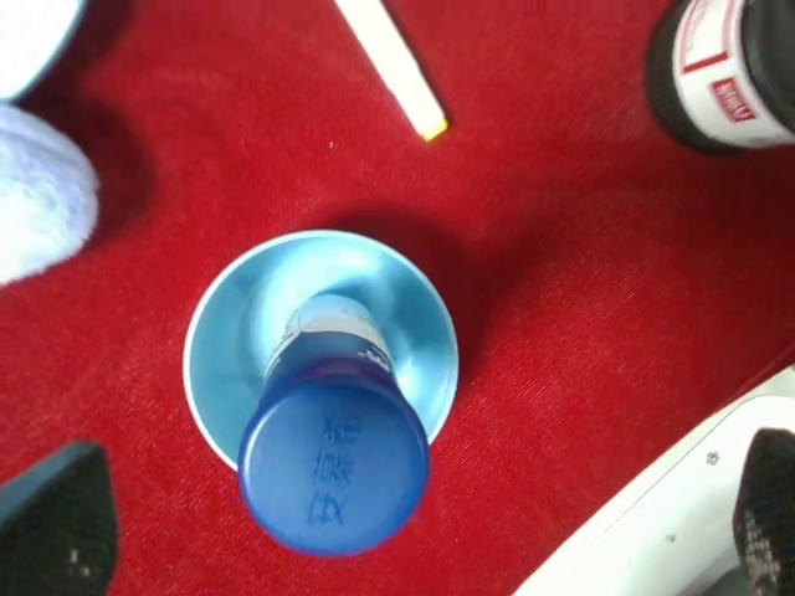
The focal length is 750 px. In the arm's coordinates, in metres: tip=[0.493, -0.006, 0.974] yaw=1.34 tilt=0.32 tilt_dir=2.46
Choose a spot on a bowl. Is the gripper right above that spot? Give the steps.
Bowl: pixel (230, 360)
Where the gripper would land: (372, 375)
Offset right in the picture ≈ -0.052 m
Offset up in the picture ≈ -0.024 m
Picture right, in the arm's axes = (cos(yaw), sin(yaw)) = (cos(1.34), sin(1.34)) = (0.229, 0.973)
Picture up, in the arm's axes = (-sin(yaw), cos(yaw)) = (-0.973, 0.229)
Move = offset right × picture right + offset up × picture up = -0.052 × (0.229, 0.973) + (-0.024) × (-0.973, 0.229) = (0.011, -0.056) m
Target = tip + move = (0.493, -0.006) + (0.011, -0.056) = (0.504, -0.062) m
Length of the move = √(0.011² + (-0.056)²) = 0.057 m
Lined up (within 0.02 m)? 0.057 ≥ 0.02, so no
